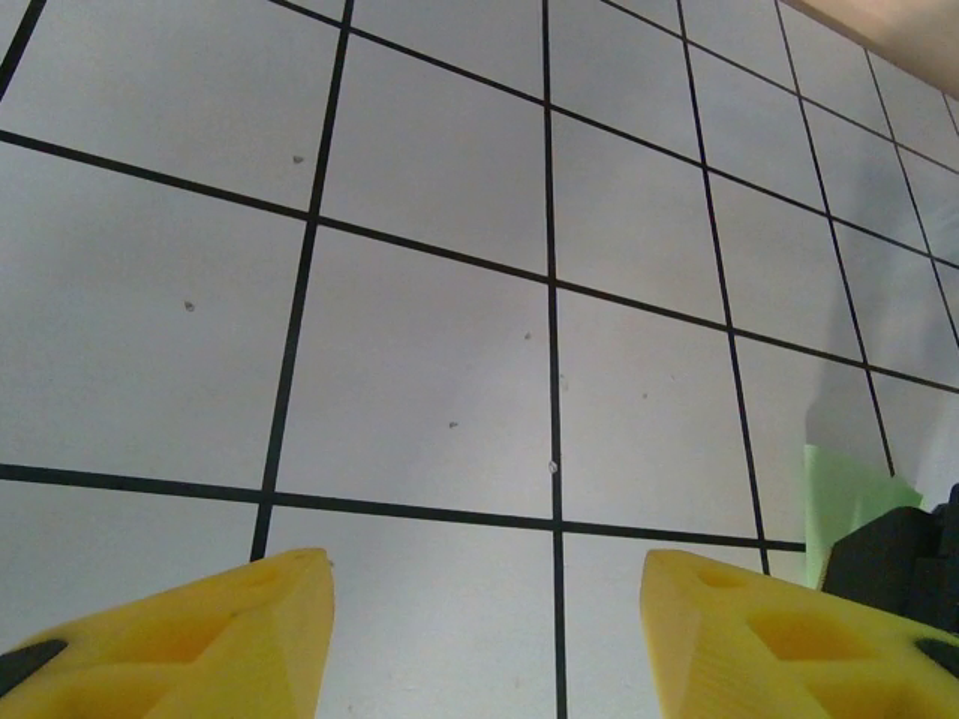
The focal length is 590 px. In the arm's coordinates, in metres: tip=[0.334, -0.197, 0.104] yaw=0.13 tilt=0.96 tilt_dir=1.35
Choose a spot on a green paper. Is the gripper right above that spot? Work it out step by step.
Green paper: at (850, 493)
Where the gripper would land: (340, 599)
Error right in the picture ≈ 0.240 m
Error up in the picture ≈ 0.050 m
Picture right, in the arm's axes = (cos(yaw), sin(yaw)) = (cos(0.13), sin(0.13)) = (0.992, 0.130)
Picture up, in the arm's axes = (-sin(yaw), cos(yaw)) = (-0.130, 0.992)
Move = error right × picture right + error up × picture up = 0.240 × (0.992, 0.130) + 0.050 × (-0.130, 0.992) = (0.232, 0.081) m
Goal = tip + move = (0.334, -0.197) + (0.232, 0.081) = (0.566, -0.116) m
Length of the move = √(0.232² + 0.081²) = 0.246 m
Lined up (within 0.02 m)? 0.246 ≥ 0.02, so no
